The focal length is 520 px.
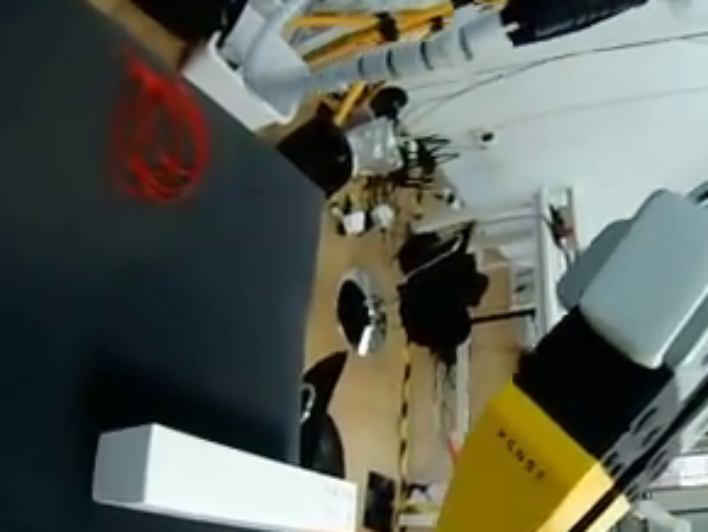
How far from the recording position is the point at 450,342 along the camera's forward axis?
205.3 centimetres

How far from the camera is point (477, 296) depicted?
6.688 feet

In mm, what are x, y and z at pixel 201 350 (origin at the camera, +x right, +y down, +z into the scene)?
(-178, 85, 572)

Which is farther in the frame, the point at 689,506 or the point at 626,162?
the point at 689,506

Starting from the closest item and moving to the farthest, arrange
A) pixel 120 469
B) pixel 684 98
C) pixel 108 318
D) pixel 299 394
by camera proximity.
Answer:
pixel 120 469 < pixel 108 318 < pixel 299 394 < pixel 684 98

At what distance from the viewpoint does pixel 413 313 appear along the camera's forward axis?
1900 mm

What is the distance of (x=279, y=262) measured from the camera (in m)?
0.717

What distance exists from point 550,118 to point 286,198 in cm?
237.3

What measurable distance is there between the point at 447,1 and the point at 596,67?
114.8cm

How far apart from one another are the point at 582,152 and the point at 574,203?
53.7 cm

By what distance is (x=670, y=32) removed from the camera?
1.981 metres

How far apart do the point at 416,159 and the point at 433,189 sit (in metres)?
0.291

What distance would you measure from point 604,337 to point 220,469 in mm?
401

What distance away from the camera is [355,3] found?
5.502 feet

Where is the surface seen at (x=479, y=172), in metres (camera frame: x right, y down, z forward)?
(0.763, -0.615, 3.209)

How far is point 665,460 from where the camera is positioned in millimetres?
106

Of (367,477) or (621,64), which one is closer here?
(367,477)

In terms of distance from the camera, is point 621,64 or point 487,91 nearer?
point 621,64

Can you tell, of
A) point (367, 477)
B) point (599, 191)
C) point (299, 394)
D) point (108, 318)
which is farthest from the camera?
point (599, 191)

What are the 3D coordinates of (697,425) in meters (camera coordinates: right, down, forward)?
(0.088, 0.039, 0.107)

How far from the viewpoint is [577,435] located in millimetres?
84

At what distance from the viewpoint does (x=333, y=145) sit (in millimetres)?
1841

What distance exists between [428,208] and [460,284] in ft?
3.639
